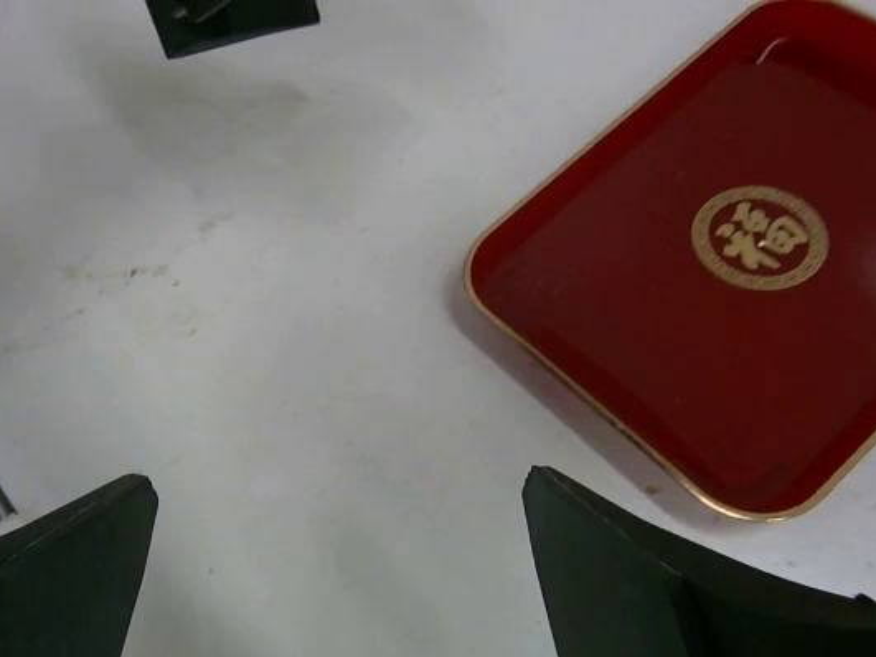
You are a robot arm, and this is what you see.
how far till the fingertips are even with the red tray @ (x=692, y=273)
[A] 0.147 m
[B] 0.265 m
A

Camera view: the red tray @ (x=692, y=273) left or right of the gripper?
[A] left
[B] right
B

